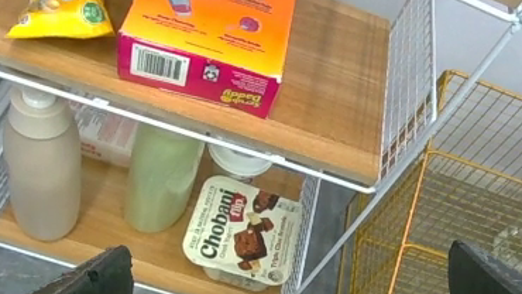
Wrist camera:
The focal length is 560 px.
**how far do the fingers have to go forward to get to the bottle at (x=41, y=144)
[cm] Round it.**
About 23 cm, forward only.

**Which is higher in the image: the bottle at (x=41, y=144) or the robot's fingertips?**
The bottle at (x=41, y=144) is higher in the image.

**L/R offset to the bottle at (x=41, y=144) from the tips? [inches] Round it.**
It comes to 8 in left.

